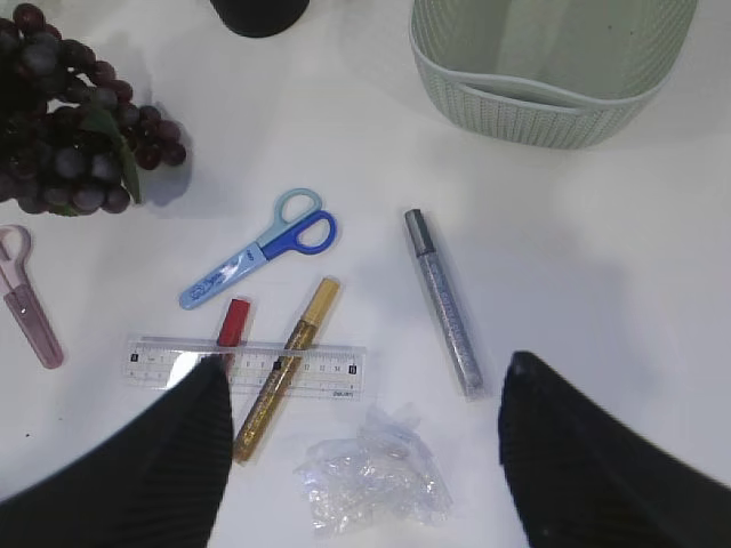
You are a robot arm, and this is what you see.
[INFO] lens-to-ruler at 246,365 distance (m): 0.373
[INFO] lens-to-spot at pixel 426,322 distance (m): 0.371
[INFO] lens-to-spot at pixel 695,190 distance (m): 0.364
[INFO] lens-to-spot at pixel 141,142 distance (m): 0.394
[INFO] lens-to-spot at pixel 223,267 distance (m): 0.400
